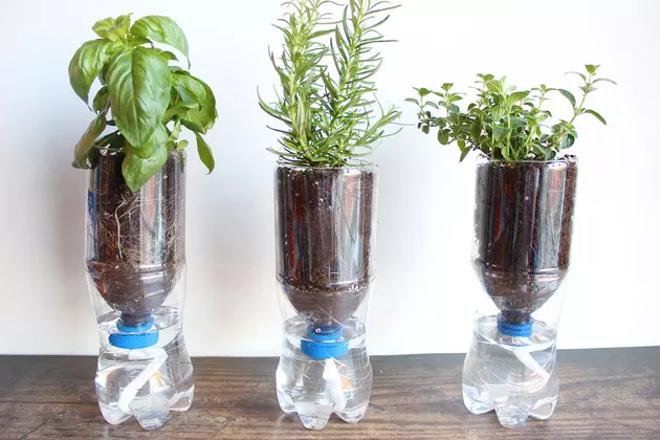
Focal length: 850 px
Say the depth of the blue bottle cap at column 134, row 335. 54.7 centimetres.
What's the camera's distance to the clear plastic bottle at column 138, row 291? 53.8 centimetres.
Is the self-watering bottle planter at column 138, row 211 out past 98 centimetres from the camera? No.
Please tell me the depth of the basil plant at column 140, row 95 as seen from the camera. 47.9 centimetres.
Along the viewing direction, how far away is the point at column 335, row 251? 53.0 centimetres.
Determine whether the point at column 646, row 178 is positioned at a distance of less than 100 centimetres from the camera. Yes.
